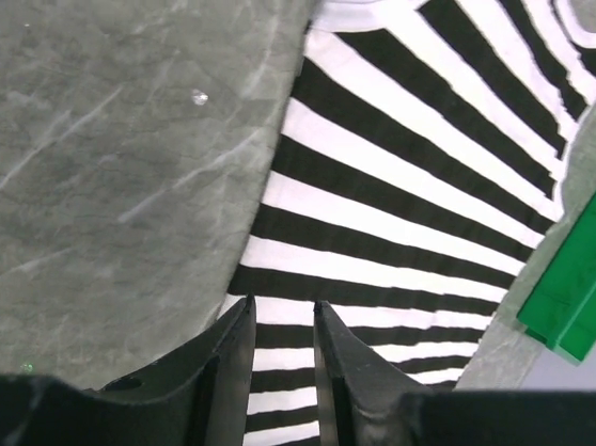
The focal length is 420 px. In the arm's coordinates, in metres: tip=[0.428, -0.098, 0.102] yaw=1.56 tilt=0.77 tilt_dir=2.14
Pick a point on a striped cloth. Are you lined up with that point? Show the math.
Striped cloth: pixel (436, 112)
Spot straight below the gripper: (181, 229)
Gap right in the picture ≈ 0.190 m
Gap up in the picture ≈ 0.040 m
Picture right, in the arm's axes = (cos(yaw), sin(yaw)) = (cos(1.56), sin(1.56)) = (0.011, 1.000)
Picture up, in the arm's axes = (-sin(yaw), cos(yaw)) = (-1.000, 0.011)
Move = gap right × picture right + gap up × picture up = 0.190 × (0.011, 1.000) + 0.040 × (-1.000, 0.011) = (-0.038, 0.190) m
Goal = tip + move = (0.428, -0.098) + (-0.038, 0.190) = (0.390, 0.092) m
Length of the move = √((-0.038)² + 0.190²) = 0.194 m
Lined up (within 0.02 m)? 0.194 ≥ 0.02, so no
